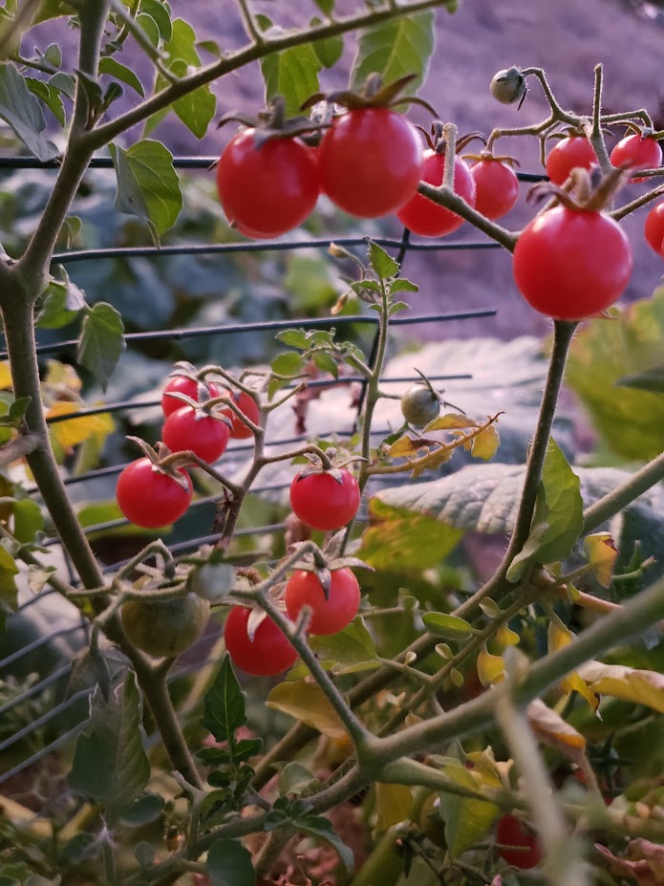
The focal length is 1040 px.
Query: How far is it from the small unripe green tomato at column 165, row 623 over to the yellow leaf at column 574, row 677? Reply in plain English.
Result: Taking depth into account, the small unripe green tomato at column 165, row 623 and the yellow leaf at column 574, row 677 are 7.6 cm apart.
Query: What length does the small unripe green tomato at column 165, row 623 have? Reply in plain English.
Result: The length of the small unripe green tomato at column 165, row 623 is about 1.5 cm.
Query: open gripper how much for the red cherry tomato at column 571, row 263? Reply in plain English.
Result: A grasp on the red cherry tomato at column 571, row 263 requires a jaw opening of about 1.8 cm.
Query: Ignore everything else; how wide is the cluster of red tomatoes at column 308, row 504? Reply in plain English.
Result: The cluster of red tomatoes at column 308, row 504 is roughly 5.2 cm across.
Query: Which of the small unripe green tomato at column 165, row 623 and the red cherry tomato at column 571, row 263 is at the front, depth-wise? Reply in plain English.
Result: Between the red cherry tomato at column 571, row 263 and the small unripe green tomato at column 165, row 623, the nearer to the camera turns out to be the red cherry tomato.
Query: In this picture, how far from the camera is the green leaf at column 551, row 515? Reply in plain English.
Result: In camera coordinates, the green leaf at column 551, row 515 has a depth of 19.6 cm.
